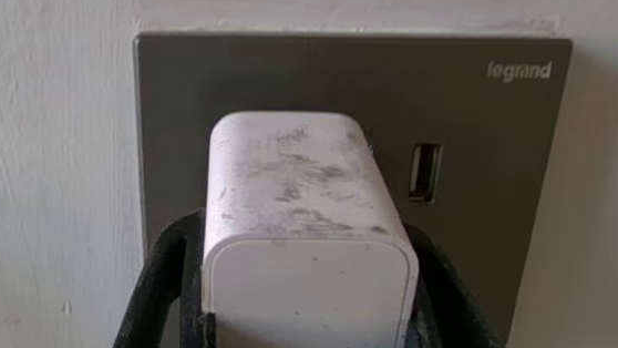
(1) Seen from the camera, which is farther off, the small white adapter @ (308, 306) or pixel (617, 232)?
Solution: Pixel (617, 232), it's more distant.
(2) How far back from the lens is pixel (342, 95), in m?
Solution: The camera is 0.158 meters from pixel (342, 95).
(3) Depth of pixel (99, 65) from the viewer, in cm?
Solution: 15.8 centimeters, roughly.
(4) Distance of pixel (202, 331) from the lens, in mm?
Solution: 99 millimeters from the camera.
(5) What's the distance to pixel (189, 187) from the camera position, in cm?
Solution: That's 15.9 centimeters.
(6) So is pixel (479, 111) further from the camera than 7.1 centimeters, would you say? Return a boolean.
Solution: true
